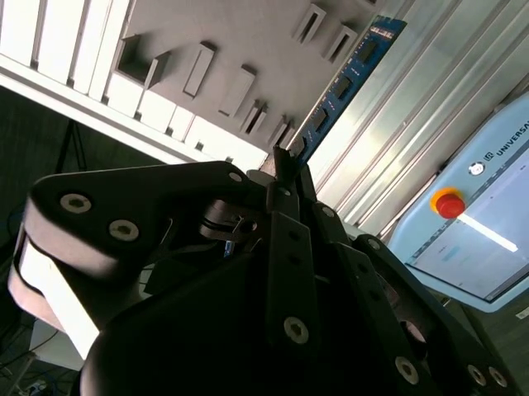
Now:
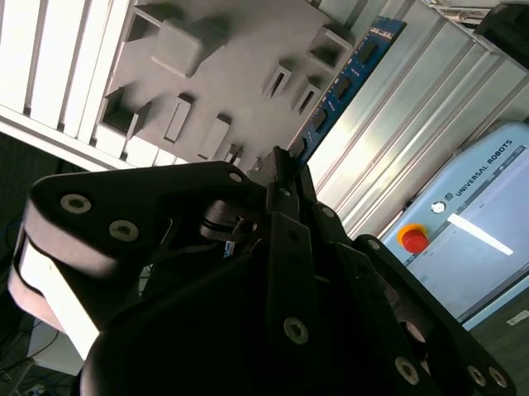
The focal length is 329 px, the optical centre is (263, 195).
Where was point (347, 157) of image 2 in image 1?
[379, 116]
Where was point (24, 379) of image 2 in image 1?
[25, 374]
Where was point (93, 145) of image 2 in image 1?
[105, 103]
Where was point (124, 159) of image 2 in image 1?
[138, 119]
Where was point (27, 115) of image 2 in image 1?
[34, 68]
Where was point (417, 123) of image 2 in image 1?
[456, 76]
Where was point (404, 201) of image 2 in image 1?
[437, 165]
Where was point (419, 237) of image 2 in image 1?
[455, 201]
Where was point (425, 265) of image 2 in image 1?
[458, 234]
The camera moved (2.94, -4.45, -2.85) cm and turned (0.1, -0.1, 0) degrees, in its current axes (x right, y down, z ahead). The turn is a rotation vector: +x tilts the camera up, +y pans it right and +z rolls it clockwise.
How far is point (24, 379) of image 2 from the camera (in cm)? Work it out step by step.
Match in image 1: (25, 374)
Lens distortion: small
Without the rotation = (25, 374) rotated by (-0.1, 0.1, 0) degrees = (26, 375)
Disparity in y = 375 - 379 = -4 px, too small to triangulate
Depth ≈ 210.0 cm
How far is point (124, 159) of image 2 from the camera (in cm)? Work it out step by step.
Match in image 1: (138, 119)
Lens distortion: small
Without the rotation = (138, 119) rotated by (-0.1, 0.1, 0) degrees = (139, 120)
Disparity in y = 120 - 159 = -39 px
Pixels from centre = 120 - 195 = -75 px
Depth = (focal length × move down - pixels from centre × move ahead) / disparity = (329 × (-4.45) - (-75) × (-2.85)) / (-39) = (-1464.05 - 213.75) / (-39) = -1677.8 / (-39) = 43.0 cm
